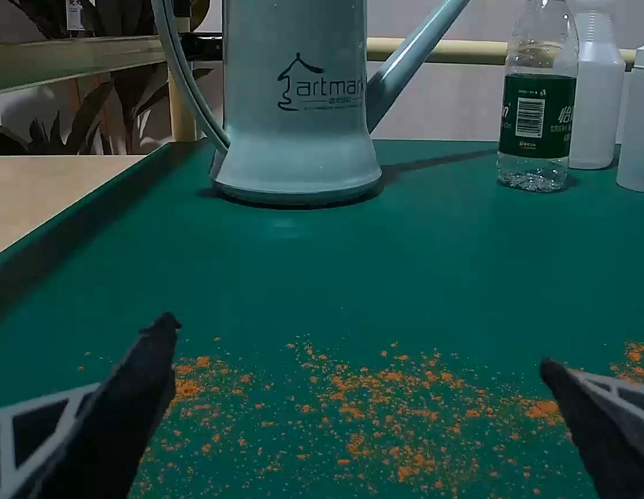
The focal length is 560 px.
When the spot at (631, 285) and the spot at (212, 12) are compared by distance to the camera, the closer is the spot at (631, 285).
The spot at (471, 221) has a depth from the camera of three hundred ninety millimetres.
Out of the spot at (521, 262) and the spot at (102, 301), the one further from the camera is the spot at (521, 262).
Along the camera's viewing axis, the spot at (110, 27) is one thousand three hundred two millimetres out.
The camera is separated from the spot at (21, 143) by one thousand three hundred twenty-eight millimetres.
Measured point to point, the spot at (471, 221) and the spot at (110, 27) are one thousand two hundred eleven millimetres apart.
